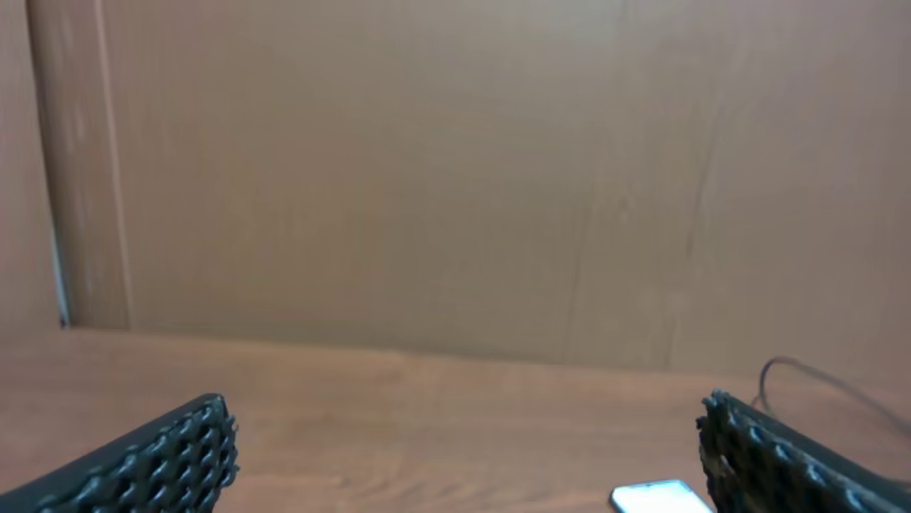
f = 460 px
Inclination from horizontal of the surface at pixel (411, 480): 0°
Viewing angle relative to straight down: 76°
